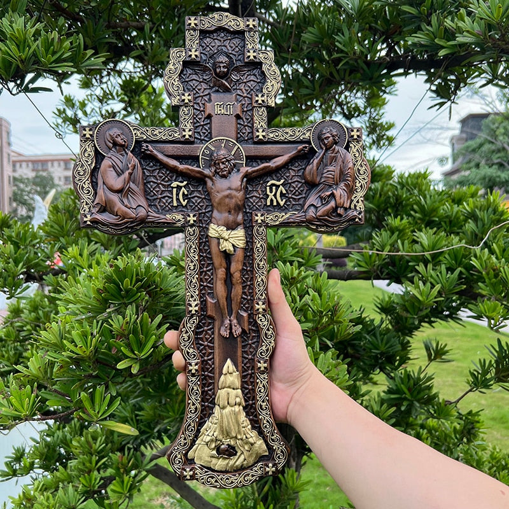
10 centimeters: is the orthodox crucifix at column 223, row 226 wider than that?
yes
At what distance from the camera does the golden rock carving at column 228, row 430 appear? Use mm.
It's 534 millimeters away.
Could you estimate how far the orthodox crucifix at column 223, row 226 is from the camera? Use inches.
Somewhere near 22 inches.
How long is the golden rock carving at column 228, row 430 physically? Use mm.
I'd put the golden rock carving at column 228, row 430 at 91 millimeters.
